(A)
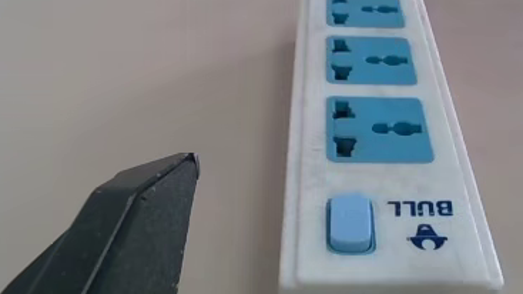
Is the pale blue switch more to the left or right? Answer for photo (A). Right.
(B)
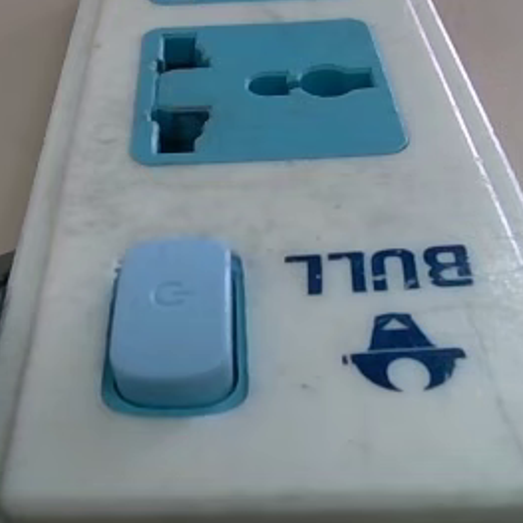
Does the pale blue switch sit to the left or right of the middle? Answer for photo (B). Left.
